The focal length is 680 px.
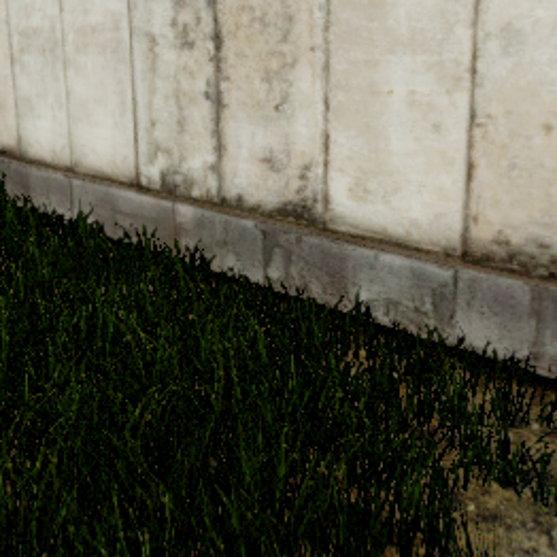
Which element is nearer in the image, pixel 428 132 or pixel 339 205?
pixel 428 132

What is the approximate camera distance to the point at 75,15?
23.5ft

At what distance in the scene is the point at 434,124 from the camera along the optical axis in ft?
16.5

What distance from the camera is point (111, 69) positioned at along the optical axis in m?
7.05

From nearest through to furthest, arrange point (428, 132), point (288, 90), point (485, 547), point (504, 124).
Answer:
point (485, 547) → point (504, 124) → point (428, 132) → point (288, 90)

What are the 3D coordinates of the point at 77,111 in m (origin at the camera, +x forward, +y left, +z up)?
(7.64, 2.37, 1.99)

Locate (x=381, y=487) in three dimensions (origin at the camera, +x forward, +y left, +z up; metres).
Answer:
(3.61, -0.48, -0.98)

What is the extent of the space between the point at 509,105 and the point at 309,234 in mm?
2035

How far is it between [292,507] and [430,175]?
8.76ft

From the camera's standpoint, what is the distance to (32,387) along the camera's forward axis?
455 cm

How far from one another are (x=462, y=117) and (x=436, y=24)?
2.28 feet

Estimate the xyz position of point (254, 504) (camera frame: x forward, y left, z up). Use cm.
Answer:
(357, 14, -107)

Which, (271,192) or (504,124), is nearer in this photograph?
(504,124)

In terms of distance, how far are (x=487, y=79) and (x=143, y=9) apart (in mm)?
3599

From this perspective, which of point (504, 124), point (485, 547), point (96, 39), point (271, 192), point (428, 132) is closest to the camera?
point (485, 547)

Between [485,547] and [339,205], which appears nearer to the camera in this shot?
[485,547]

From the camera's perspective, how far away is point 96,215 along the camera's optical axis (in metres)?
7.90

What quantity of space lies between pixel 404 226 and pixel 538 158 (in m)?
1.16

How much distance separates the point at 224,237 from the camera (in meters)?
6.68

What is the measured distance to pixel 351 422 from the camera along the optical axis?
455 cm

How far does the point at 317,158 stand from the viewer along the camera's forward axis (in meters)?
5.76

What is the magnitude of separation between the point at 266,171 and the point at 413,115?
60.9 inches

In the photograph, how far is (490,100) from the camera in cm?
473
